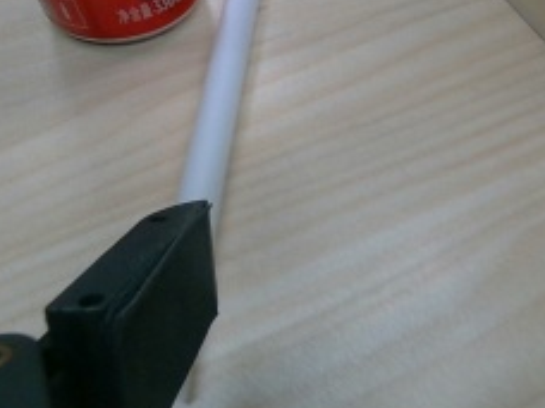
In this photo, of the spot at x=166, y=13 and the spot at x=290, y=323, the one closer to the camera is the spot at x=290, y=323.
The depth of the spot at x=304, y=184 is 15.7 centimeters.
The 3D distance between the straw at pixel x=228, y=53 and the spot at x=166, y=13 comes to 2.8 centimeters.
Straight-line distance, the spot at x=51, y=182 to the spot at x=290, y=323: 8.4 centimeters.
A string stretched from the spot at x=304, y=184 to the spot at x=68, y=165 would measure 7.2 centimeters.
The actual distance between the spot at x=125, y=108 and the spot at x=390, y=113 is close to 8.7 centimeters.
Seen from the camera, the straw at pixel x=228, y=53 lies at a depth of 18.0 centimeters.
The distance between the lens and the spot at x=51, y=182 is 16.6 centimeters.
